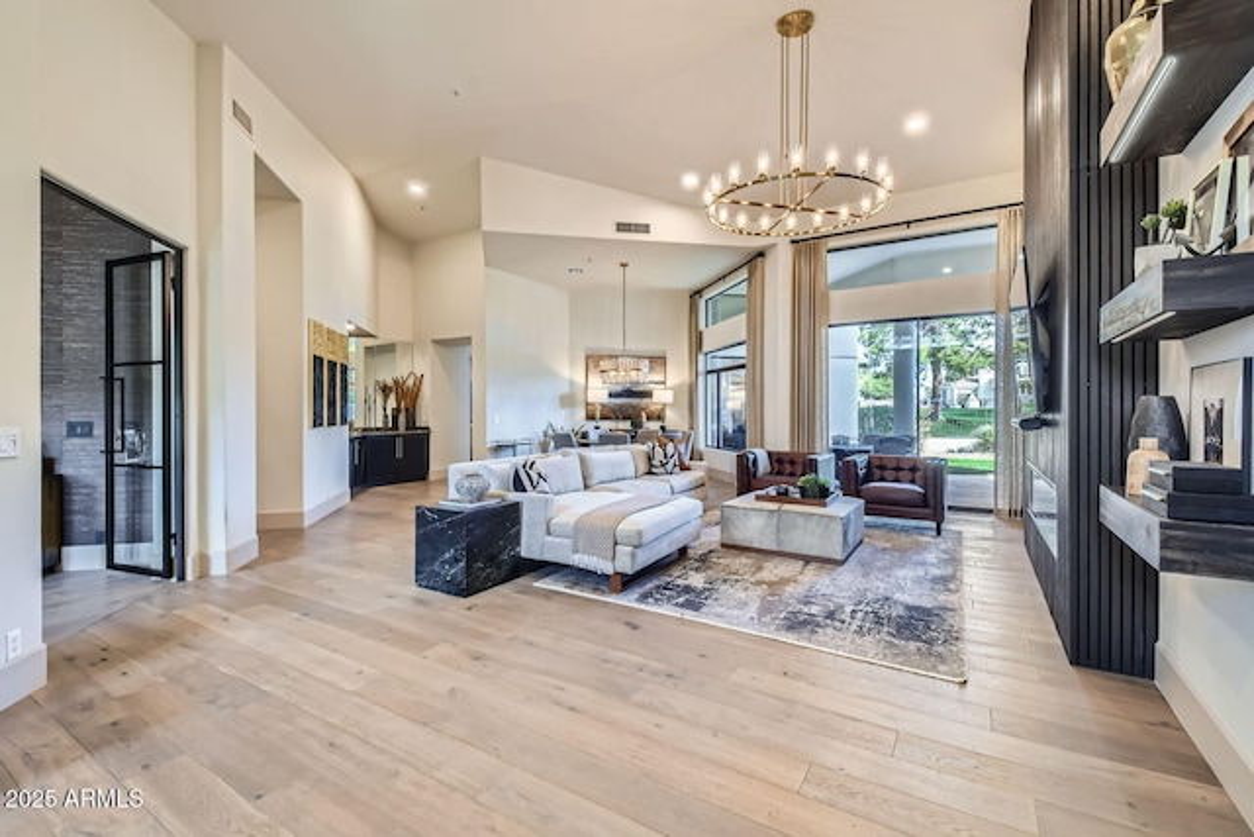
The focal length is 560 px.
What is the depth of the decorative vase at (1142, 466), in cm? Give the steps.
Endpoints: (1160, 443), (1124, 486)
True size ≈ 22.5 cm
Size in pixels = √((1160 − 1124)² + (486 − 443)²) = 56 px
Distance from the camera = focal length × true size / size in pixels = 560 × 22.5 / 56 = 225.0 cm
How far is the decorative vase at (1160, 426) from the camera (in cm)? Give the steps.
Endpoints: (1170, 395), (1170, 458)
True size ≈ 26.2 cm
Size in pixels = 458 − 395 = 63 px
Distance from the camera = focal length × true size / size in pixels = 560 × 26.2 / 63 = 232.9 cm
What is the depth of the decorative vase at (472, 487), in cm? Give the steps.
Endpoints: (454, 486), (490, 486)
True size ≈ 27.2 cm
Size in pixels = 490 − 454 = 36 px
Distance from the camera = focal length × true size / size in pixels = 560 × 27.2 / 36 = 423.1 cm
